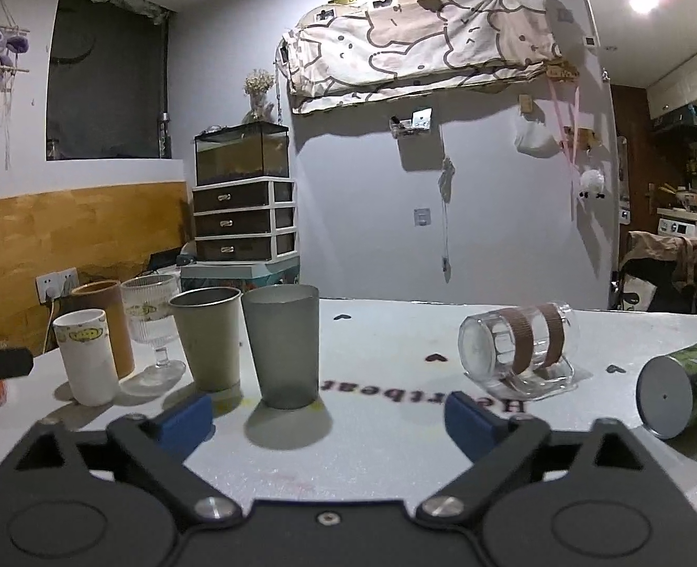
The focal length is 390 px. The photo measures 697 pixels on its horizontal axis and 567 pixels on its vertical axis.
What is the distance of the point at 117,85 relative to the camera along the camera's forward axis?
1.25m

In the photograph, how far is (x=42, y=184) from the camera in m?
0.94

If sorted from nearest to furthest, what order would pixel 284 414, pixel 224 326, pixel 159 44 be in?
pixel 284 414
pixel 224 326
pixel 159 44

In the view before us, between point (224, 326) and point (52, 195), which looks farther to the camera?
point (52, 195)

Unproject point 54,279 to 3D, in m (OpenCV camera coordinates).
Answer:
(-0.947, -0.025, 0.998)

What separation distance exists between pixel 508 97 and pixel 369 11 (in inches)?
22.54

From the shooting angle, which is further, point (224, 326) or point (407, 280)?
point (407, 280)

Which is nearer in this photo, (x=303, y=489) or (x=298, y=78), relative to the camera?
(x=303, y=489)

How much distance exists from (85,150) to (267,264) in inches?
32.80

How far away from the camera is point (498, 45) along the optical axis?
1011 mm

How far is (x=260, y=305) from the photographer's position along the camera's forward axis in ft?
1.12

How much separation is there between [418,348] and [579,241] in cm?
90.1

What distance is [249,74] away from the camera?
1.26 metres

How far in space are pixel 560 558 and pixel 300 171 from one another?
4.717 feet

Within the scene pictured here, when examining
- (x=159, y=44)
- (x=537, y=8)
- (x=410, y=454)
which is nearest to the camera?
(x=410, y=454)

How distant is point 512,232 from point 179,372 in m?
1.07

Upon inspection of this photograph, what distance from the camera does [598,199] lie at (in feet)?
3.38

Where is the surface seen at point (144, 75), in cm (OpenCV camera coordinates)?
(-89.1, -93.6, 137.7)

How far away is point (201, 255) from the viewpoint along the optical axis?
135.5 centimetres

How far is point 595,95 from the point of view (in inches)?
37.53

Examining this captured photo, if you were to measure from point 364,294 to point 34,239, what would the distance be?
1158 mm

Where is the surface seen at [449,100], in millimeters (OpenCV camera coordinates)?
(331, -597, 1146)

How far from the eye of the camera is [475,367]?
39.6 centimetres
